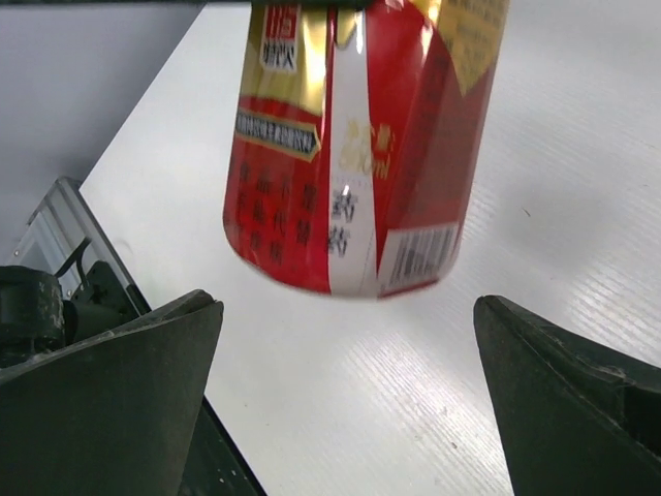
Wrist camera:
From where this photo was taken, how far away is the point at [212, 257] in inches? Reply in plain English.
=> It's about 18.4 in away.
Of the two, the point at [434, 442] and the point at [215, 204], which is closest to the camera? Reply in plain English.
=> Pretty sure it's the point at [434, 442].
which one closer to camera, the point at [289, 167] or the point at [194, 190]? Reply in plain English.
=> The point at [289, 167].
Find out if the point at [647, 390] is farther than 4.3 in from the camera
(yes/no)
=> no
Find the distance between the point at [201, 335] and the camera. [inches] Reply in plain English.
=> Estimated at 5.3 in.
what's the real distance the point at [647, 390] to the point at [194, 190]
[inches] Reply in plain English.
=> Approximately 19.4 in.
